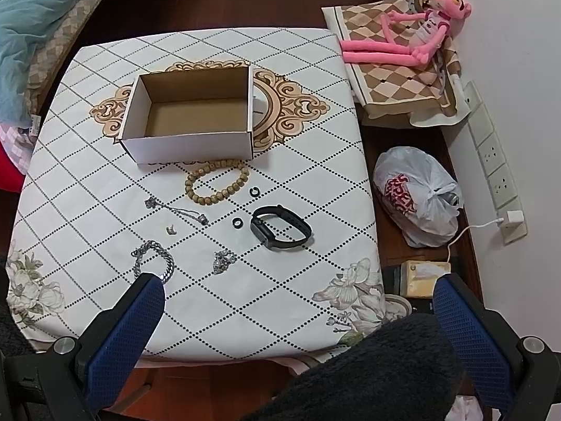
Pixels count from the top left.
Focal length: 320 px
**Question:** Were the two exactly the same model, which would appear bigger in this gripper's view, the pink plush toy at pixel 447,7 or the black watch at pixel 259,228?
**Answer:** the black watch

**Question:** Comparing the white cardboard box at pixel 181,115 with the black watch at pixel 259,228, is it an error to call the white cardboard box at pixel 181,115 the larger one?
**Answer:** no

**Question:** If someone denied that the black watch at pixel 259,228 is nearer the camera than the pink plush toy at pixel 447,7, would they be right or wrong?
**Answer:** wrong

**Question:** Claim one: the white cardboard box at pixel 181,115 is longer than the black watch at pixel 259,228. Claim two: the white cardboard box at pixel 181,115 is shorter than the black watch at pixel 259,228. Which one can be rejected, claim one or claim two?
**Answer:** claim two

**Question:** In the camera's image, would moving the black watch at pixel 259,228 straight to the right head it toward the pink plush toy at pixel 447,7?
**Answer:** yes

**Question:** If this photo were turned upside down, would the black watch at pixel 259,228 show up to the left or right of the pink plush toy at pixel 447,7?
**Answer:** right

